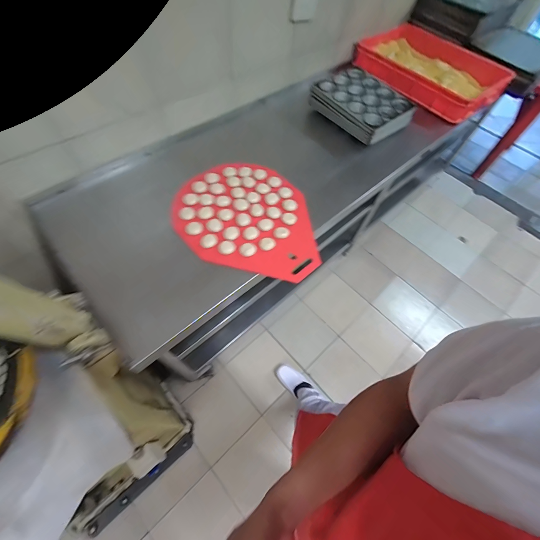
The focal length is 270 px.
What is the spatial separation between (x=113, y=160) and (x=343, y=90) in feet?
2.92

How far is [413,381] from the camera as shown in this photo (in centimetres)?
29.4

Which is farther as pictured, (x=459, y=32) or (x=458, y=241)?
(x=458, y=241)

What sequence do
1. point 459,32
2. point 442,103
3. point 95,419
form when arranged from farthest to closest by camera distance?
point 459,32, point 442,103, point 95,419

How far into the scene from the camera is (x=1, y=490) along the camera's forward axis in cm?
50.1

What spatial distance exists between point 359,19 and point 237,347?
164.0 cm

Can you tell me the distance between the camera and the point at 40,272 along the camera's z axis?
2.825 feet

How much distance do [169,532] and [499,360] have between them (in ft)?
4.66

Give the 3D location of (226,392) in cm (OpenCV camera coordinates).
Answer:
(-21.1, 59.2, 130.7)

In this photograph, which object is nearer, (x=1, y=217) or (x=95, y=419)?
(x=95, y=419)

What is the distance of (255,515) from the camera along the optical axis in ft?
1.06

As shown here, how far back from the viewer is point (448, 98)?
42.28 inches

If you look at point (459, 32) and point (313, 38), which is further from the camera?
point (459, 32)

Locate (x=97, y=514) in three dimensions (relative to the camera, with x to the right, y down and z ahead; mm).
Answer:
(-666, 945, 1042)

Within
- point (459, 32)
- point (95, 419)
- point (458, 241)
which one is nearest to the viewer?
point (95, 419)

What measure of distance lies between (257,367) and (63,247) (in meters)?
0.97

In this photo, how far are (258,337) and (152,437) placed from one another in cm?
67.4

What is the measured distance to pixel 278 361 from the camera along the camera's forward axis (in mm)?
1400

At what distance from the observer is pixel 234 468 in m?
1.18

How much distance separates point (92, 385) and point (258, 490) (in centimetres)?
91.4

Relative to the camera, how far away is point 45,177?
793 mm

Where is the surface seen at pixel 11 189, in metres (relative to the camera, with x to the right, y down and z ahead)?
(-0.720, -0.225, 0.752)

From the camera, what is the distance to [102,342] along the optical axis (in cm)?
60.9
